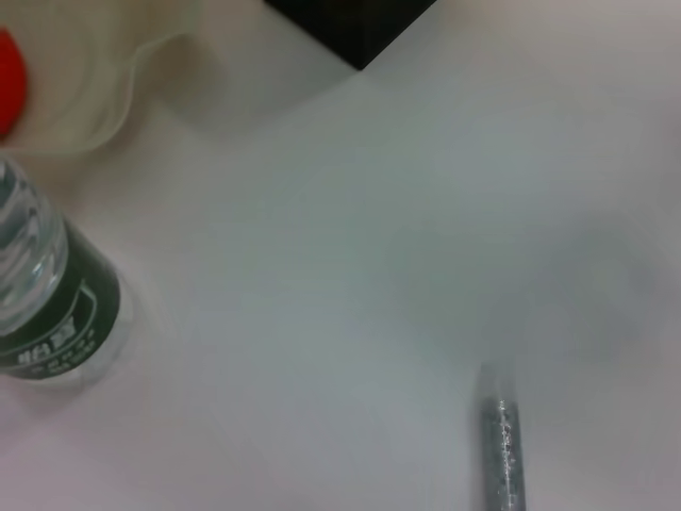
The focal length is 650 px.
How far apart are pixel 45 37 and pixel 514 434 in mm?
306

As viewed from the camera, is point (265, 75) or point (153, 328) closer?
point (153, 328)

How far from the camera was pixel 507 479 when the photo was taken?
26.0cm

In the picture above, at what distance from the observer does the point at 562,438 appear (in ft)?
0.880

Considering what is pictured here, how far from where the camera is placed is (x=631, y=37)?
34.1 centimetres

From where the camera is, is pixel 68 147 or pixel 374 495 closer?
pixel 374 495

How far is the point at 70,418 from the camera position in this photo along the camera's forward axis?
0.276 metres

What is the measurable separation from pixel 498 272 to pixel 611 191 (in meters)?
0.069

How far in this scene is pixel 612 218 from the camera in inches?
11.96

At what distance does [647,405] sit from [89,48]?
31.8 cm

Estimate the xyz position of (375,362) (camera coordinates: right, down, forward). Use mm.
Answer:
(18, 45, 281)

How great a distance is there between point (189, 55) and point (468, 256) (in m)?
0.179

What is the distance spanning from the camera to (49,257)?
0.207m

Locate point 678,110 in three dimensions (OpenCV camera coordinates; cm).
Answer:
(17.1, -7.4, 32.4)

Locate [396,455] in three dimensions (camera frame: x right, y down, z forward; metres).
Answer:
(0.026, 0.081, 0.267)

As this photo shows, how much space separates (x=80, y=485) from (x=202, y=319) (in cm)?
8.2

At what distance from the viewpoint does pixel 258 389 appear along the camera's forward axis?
278 millimetres

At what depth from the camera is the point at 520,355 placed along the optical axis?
0.922ft

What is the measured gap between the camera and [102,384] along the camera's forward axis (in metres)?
0.281

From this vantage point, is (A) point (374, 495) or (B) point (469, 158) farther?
(B) point (469, 158)

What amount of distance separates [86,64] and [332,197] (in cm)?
14.9
